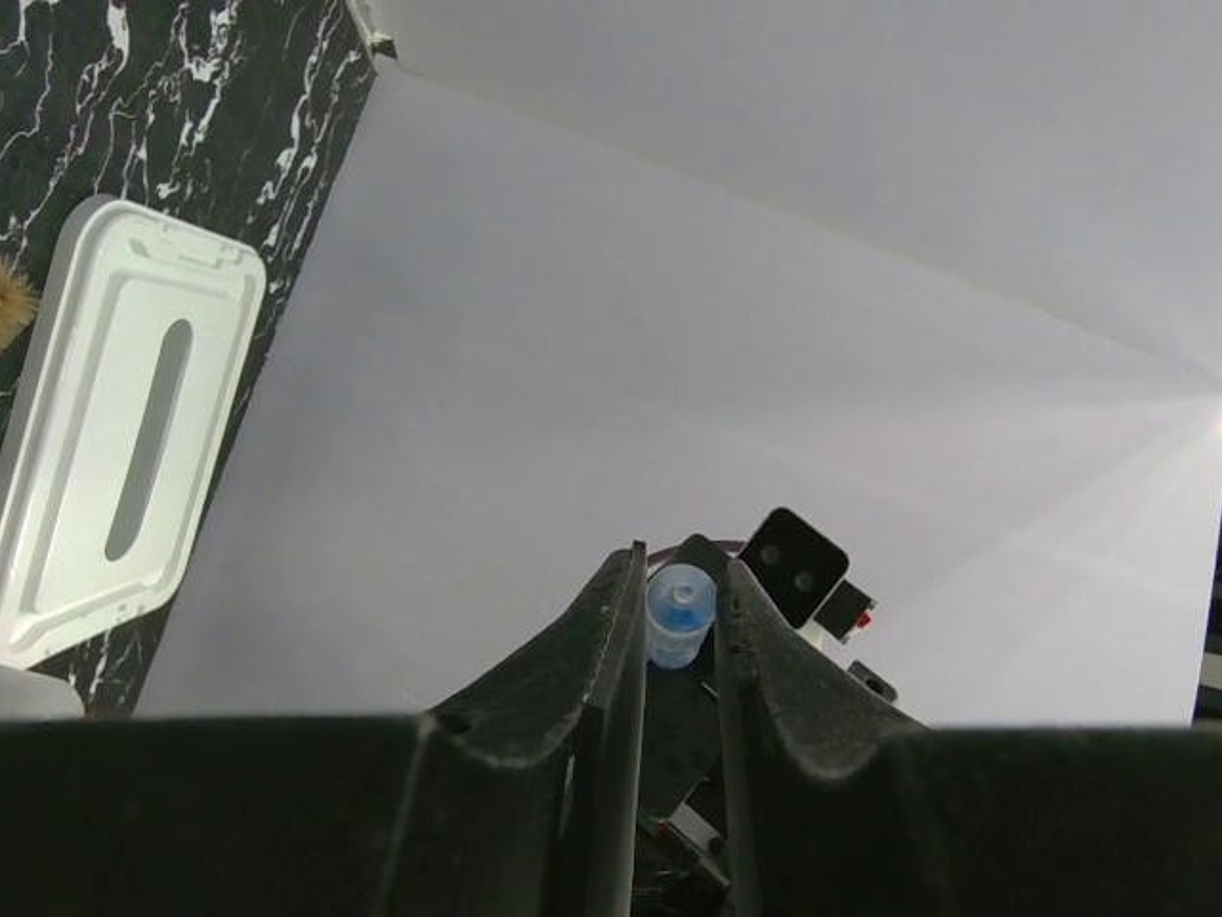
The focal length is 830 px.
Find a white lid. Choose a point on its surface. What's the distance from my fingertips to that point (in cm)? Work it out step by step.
Where the fingertips would meet: pixel (676, 565), depth ~ 14.9 cm
White lid: pixel (155, 285), depth ~ 50.6 cm
Forward = object depth - fingertip depth = 50.6 - 14.9 = 35.7 cm
Right of the fingertips ~ -32.9 cm
Down from the fingertips ~ -13.0 cm
Distance = sqrt(forward**2 + right**2 + down**2) = sqrt(35.7**2 + (-32.9)**2 + (-13.0)**2) = 50.3 cm
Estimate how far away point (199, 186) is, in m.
0.55
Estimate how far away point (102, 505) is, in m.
0.53
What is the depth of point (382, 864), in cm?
3.1
